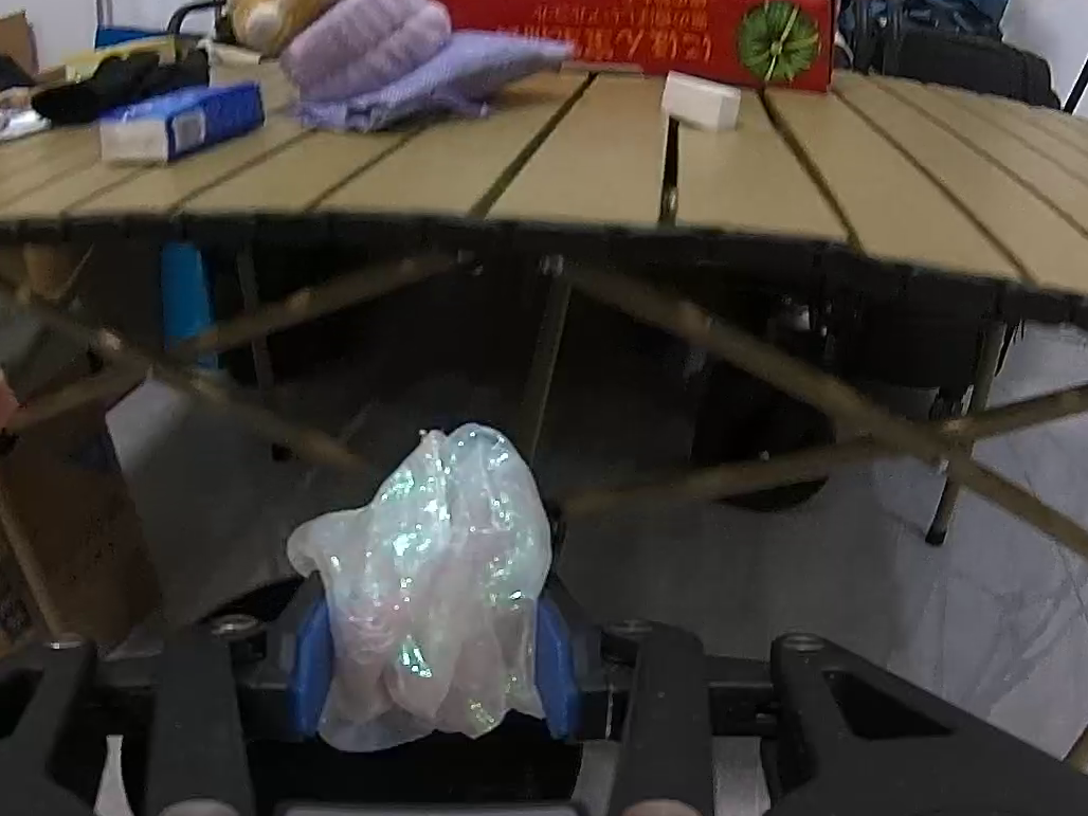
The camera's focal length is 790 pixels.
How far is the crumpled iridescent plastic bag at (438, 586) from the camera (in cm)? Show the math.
Actual span ≈ 3.7 cm
Edges: (324, 595), (548, 578)
Span in pixels = √((548 − 324)² + (595 − 578)²) = 225 px
Distance = focal length × actual span / span in pixels = 790 × 3.7 / 225 = 13.0 cm
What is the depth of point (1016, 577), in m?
0.72
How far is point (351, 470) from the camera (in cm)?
41.1
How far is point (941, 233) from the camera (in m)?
0.23
